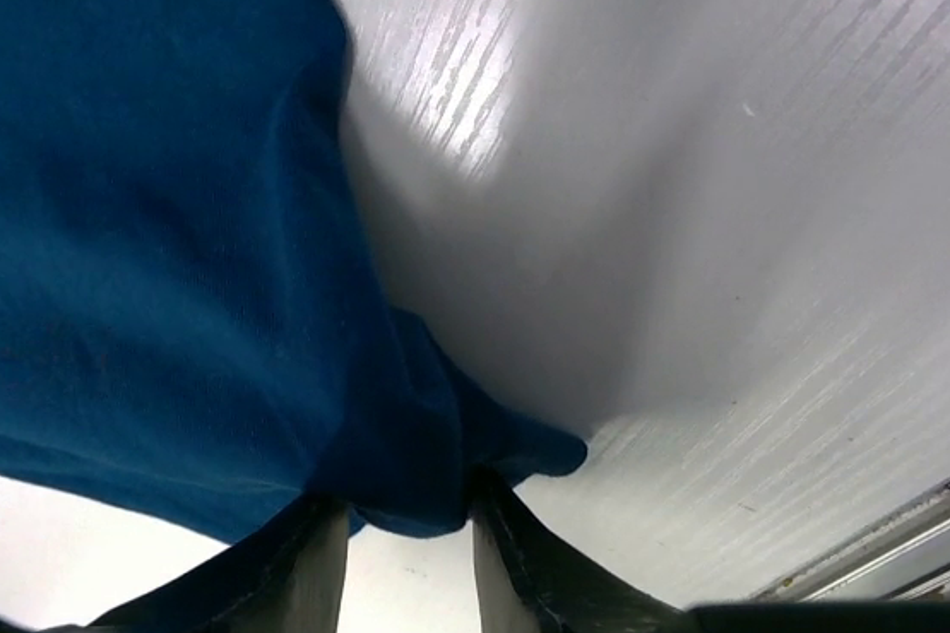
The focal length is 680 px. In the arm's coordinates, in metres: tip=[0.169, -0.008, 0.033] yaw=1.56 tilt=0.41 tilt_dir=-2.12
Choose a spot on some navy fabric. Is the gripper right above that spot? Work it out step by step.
Navy fabric: at (149, 325)
Spot straight below the gripper: (409, 487)
Offset right in the image ~ -0.057 m
Offset up in the image ~ 0.031 m
Image right, in the arm's axes = (cos(yaw), sin(yaw)) = (cos(1.56), sin(1.56)) = (0.011, 1.000)
Image up, in the arm's axes = (-sin(yaw), cos(yaw)) = (-1.000, 0.011)
Move = offset right * image right + offset up * image up = -0.057 * (0.011, 1.000) + 0.031 * (-1.000, 0.011) = (-0.032, -0.057) m
Target = tip + move = (0.169, -0.008) + (-0.032, -0.057) = (0.137, -0.065) m
Length of the move = sqrt((-0.032)**2 + (-0.057)**2) = 0.065 m
Lined up (within 0.02 m)? 0.065 >= 0.02, so no
